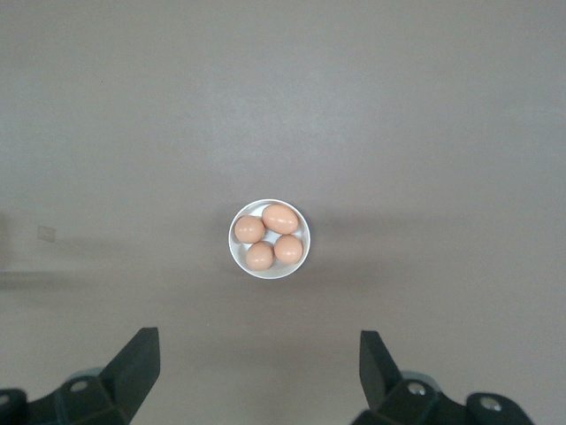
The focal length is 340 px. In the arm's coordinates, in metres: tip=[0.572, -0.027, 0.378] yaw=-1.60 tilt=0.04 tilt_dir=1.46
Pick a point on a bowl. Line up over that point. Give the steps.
Bowl: at (278, 270)
Where the gripper would land: (284, 228)
Error right in the image ≈ -0.009 m
Error up in the image ≈ -0.064 m
Image right, in the arm's axes = (cos(yaw), sin(yaw)) = (cos(-1.60), sin(-1.60)) = (-0.029, -1.000)
Image up, in the arm's axes = (-sin(yaw), cos(yaw)) = (1.000, -0.029)
Move = error right × image right + error up × image up = -0.009 × (-0.029, -1.000) + (-0.064) × (1.000, -0.029) = (-0.064, 0.011) m
Goal = tip + move = (0.572, -0.027) + (-0.064, 0.011) = (0.508, -0.016) m
Distance to move = √((-0.064)² + 0.011²) = 0.065 m
Lined up before the move (within 0.02 m)? 0.065 ≥ 0.02, so no
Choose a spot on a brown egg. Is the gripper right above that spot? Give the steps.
Brown egg: at (287, 245)
Where the gripper would land: (284, 228)
Error right in the image ≈ 0.006 m
Error up in the image ≈ -0.025 m
Image right, in the arm's axes = (cos(yaw), sin(yaw)) = (cos(-1.60), sin(-1.60)) = (-0.029, -1.000)
Image up, in the arm's axes = (-sin(yaw), cos(yaw)) = (1.000, -0.029)
Move = error right × image right + error up × image up = 0.006 × (-0.029, -1.000) + (-0.025) × (1.000, -0.029) = (-0.025, -0.005) m
Goal = tip + move = (0.572, -0.027) + (-0.025, -0.005) = (0.547, -0.032) m
Distance to move = √((-0.025)² + (-0.005)²) = 0.025 m
Lined up (within 0.02 m)? 0.025 ≥ 0.02, so no
